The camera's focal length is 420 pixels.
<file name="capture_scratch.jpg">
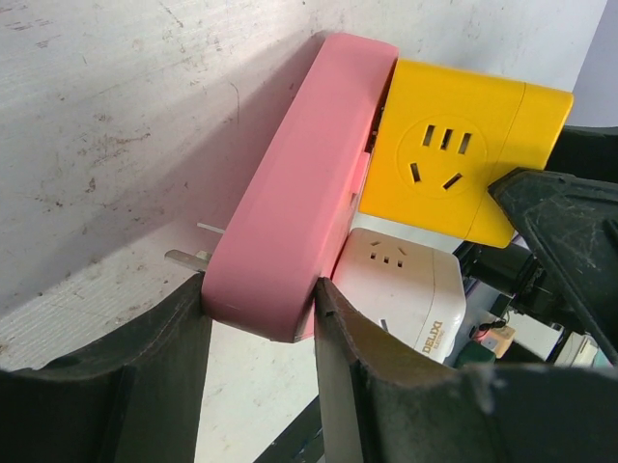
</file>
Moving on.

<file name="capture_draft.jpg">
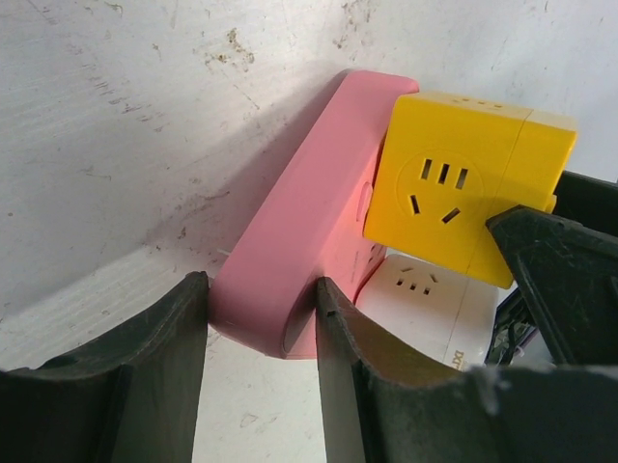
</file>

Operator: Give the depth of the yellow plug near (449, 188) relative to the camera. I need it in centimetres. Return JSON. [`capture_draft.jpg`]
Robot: {"value_cm": 15.6}
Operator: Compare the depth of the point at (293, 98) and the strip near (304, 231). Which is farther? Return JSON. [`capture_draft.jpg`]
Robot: {"value": "point at (293, 98)"}
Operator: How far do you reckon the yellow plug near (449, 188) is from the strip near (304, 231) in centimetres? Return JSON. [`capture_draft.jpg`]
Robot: {"value_cm": 5.6}
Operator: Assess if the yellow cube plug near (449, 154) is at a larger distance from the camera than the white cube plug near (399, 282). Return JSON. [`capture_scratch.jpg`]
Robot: {"value": false}
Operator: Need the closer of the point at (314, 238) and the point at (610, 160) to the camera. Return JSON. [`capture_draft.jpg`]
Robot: {"value": "point at (314, 238)"}
